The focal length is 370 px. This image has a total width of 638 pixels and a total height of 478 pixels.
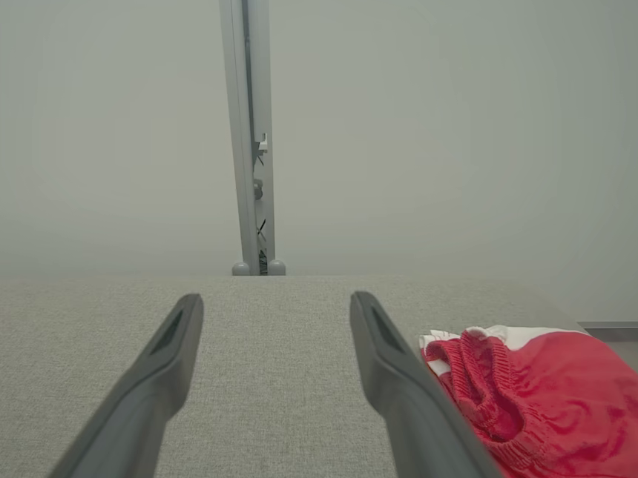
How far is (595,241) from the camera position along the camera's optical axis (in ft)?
2.688

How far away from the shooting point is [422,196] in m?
0.753

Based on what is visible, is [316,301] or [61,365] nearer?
[61,365]

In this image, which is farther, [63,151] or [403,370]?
[63,151]

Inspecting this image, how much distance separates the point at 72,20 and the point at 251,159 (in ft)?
1.201

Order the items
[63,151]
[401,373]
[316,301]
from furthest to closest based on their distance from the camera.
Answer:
[63,151] > [316,301] > [401,373]

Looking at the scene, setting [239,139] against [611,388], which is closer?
[611,388]

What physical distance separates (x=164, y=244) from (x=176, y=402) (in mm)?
728

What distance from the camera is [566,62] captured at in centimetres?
67.5

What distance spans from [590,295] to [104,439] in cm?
104.3

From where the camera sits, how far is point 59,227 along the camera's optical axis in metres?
0.695

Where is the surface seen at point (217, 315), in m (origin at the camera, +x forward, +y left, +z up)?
(0.380, 0.110, -0.082)

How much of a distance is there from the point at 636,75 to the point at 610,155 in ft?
0.449

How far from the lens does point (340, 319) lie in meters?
0.390

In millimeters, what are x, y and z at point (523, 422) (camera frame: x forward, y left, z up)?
(230, -125, -114)

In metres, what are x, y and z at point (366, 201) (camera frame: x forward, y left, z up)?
(0.750, -0.091, 0.072)

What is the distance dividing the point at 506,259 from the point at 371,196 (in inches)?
12.95

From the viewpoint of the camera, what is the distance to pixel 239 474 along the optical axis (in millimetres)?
219

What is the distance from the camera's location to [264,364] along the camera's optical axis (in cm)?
31.3

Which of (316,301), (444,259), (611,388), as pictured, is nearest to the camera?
(611,388)

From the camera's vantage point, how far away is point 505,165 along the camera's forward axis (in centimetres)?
74.0

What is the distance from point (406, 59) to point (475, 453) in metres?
0.688

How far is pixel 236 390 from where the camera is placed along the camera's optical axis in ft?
0.925
